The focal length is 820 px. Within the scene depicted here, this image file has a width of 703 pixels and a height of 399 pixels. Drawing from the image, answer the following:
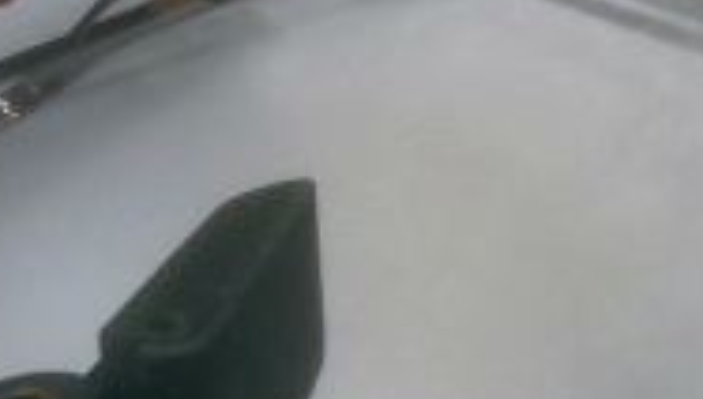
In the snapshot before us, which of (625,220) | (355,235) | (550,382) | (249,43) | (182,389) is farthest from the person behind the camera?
(249,43)

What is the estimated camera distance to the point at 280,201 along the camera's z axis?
9.5 cm

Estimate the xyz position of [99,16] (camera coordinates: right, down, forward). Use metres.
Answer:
(-0.106, -0.079, 0.373)

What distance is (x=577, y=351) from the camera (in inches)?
7.39

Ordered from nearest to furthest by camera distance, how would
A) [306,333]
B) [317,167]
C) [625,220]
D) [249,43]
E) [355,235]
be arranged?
1. [306,333]
2. [625,220]
3. [355,235]
4. [317,167]
5. [249,43]

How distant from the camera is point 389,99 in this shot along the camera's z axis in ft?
0.897

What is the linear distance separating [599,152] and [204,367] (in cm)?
17.7

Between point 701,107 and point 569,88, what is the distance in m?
0.041

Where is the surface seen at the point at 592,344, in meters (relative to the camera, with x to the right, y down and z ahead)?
(0.057, 0.034, 0.188)

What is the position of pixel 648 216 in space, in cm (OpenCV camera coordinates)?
(7.8, 0.5, 20.5)

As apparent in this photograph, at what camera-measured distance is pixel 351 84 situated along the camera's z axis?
28.7 centimetres

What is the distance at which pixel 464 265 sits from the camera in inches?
8.56

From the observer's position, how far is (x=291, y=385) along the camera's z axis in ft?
0.300

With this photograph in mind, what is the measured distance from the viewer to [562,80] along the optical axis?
25.0cm

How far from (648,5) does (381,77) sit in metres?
0.093

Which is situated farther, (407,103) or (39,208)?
(39,208)

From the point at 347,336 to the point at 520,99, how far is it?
92 mm

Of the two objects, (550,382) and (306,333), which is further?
(550,382)

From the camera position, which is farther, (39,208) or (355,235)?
(39,208)

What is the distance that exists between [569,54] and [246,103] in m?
0.116

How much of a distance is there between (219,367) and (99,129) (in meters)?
0.264

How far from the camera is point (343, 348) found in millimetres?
215

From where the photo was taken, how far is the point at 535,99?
248mm
